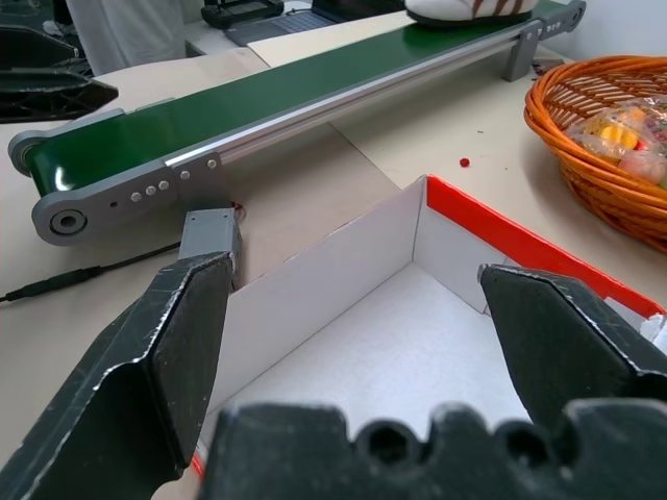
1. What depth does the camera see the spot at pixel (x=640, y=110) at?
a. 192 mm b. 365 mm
b
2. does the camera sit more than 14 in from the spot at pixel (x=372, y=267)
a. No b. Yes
a
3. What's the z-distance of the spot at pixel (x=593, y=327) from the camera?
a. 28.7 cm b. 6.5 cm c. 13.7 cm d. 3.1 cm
b
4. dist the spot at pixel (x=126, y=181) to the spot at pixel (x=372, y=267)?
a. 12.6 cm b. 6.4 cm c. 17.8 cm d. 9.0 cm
c
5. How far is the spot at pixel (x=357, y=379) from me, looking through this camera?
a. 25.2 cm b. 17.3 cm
a
